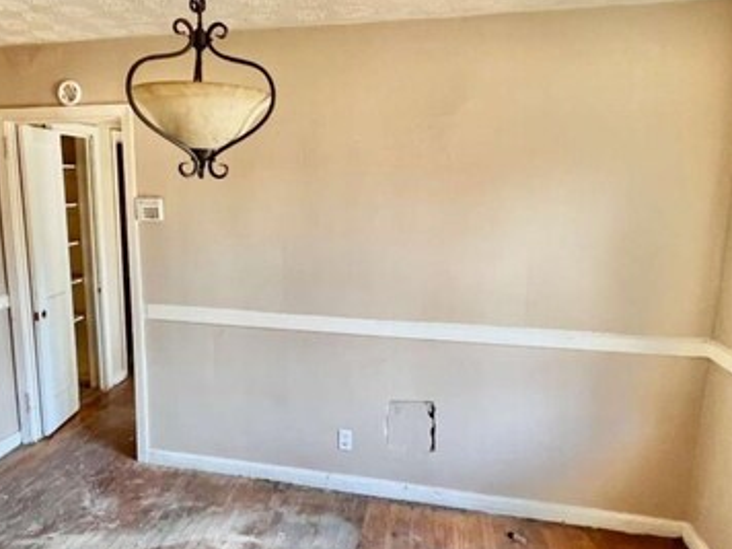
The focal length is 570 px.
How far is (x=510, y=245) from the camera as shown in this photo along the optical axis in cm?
278

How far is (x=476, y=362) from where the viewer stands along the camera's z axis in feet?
9.52

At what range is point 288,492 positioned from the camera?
3078 millimetres

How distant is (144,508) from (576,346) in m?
2.28

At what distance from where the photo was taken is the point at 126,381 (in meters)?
4.56

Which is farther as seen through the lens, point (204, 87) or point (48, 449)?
point (48, 449)

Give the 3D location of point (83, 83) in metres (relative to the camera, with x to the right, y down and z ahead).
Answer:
(-1.56, -1.05, 2.97)

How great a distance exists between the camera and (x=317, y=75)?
110 inches

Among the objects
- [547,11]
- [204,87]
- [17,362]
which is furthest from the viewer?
[17,362]

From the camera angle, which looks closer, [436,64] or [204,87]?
[204,87]

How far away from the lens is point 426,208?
2812 mm

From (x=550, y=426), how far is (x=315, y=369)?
1183 mm

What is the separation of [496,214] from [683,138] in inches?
31.5

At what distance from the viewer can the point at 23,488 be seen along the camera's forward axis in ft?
9.57

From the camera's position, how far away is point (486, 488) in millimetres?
3005

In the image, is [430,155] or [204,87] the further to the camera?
[430,155]

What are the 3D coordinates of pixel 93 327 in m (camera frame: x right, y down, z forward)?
(-2.16, 0.42, 4.28)

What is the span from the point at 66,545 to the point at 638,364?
2761mm

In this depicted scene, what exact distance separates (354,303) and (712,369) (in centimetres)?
161

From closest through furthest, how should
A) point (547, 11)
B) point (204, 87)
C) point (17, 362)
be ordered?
point (204, 87), point (547, 11), point (17, 362)

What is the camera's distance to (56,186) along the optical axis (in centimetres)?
350

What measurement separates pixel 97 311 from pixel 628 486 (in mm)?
3647

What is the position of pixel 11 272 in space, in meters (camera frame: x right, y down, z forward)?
(-2.14, -0.01, 3.21)
